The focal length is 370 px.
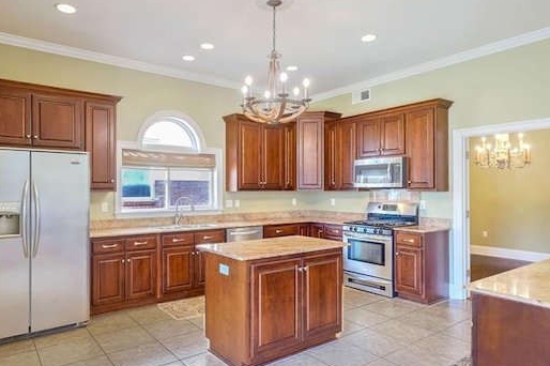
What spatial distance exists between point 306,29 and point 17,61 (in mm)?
3359

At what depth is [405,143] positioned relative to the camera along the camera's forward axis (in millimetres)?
5281

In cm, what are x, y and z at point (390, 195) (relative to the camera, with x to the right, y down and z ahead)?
(177, 19, 582)

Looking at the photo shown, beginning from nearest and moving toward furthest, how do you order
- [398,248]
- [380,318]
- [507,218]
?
[380,318] < [398,248] < [507,218]

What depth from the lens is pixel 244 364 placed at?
288cm

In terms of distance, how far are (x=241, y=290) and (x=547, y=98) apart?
4004mm

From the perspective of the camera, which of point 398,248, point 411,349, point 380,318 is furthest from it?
point 398,248

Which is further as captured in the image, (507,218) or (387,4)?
(507,218)

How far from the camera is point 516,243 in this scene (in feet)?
25.5

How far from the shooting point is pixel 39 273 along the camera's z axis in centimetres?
348

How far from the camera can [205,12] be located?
3.56m

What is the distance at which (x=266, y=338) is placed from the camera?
2.96 m

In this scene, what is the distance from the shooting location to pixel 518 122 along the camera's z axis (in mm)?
4520

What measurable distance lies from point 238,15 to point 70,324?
143 inches

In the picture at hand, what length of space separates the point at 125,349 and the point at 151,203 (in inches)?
91.8

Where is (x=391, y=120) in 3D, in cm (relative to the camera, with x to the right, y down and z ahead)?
(167, -91, 544)

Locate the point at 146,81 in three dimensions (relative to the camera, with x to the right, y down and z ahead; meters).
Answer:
(-1.84, -1.44, 5.10)

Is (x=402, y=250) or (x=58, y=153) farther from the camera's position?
(x=402, y=250)

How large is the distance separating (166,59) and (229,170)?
192 cm

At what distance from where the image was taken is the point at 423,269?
15.6 feet

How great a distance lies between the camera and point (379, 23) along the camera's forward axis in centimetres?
393

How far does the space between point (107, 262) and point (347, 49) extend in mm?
3897

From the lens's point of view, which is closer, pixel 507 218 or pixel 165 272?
pixel 165 272
